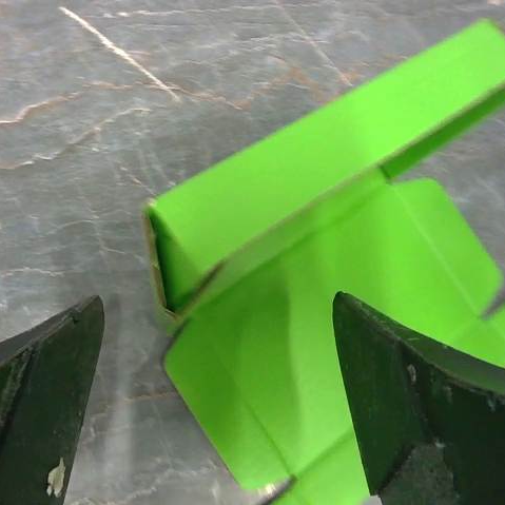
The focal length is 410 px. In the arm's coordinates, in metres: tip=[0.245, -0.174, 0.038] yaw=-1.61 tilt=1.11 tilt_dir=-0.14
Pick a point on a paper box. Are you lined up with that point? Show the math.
Paper box: pixel (234, 250)
Spot straight below the gripper: (205, 314)
Gap right in the image ≈ -0.006 m (measured parallel to the ground, though from here the point appears right of the landing spot)
Gap up in the image ≈ 0.007 m
Image right, in the arm's axes = (cos(yaw), sin(yaw)) = (cos(-1.61), sin(-1.61)) = (-0.039, -0.999)
Image up, in the arm's axes = (-sin(yaw), cos(yaw)) = (0.999, -0.039)
Move = gap right × image right + gap up × image up = -0.006 × (-0.039, -0.999) + 0.007 × (0.999, -0.039) = (0.007, 0.006) m
Goal = tip + move = (0.245, -0.174) + (0.007, 0.006) = (0.252, -0.168) m
Length of the move = √(0.007² + 0.006²) = 0.009 m
Lined up (within 0.02 m)? 0.009 < 0.02, so yes
